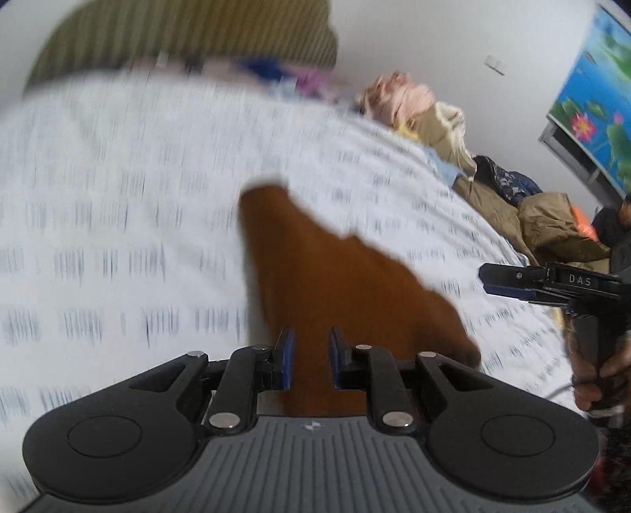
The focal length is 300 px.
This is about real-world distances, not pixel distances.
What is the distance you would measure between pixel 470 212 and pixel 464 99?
1591 mm

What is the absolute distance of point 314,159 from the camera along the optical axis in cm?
49.3

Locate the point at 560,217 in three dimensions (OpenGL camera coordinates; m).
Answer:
(0.668, 0.118, -0.561)

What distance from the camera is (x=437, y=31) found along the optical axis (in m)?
1.413

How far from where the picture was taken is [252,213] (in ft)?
0.986

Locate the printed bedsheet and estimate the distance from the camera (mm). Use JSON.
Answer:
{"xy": [118, 197], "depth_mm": 272}

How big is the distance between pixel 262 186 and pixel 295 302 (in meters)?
0.155

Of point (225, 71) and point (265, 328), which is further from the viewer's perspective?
point (225, 71)

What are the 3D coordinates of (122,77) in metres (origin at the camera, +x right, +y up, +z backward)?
(-0.404, 0.391, -0.424)

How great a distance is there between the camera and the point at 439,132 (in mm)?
868

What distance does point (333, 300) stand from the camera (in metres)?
0.241

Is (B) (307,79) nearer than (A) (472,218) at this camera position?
No

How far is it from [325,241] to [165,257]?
0.160 metres

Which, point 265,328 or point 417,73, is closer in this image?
point 265,328

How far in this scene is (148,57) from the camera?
0.702m

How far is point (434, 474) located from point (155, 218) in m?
0.316

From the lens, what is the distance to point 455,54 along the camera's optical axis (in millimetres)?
1449

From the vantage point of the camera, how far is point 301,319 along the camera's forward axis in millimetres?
224

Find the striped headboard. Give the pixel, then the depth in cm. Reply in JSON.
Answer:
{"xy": [189, 35], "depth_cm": 88.6}
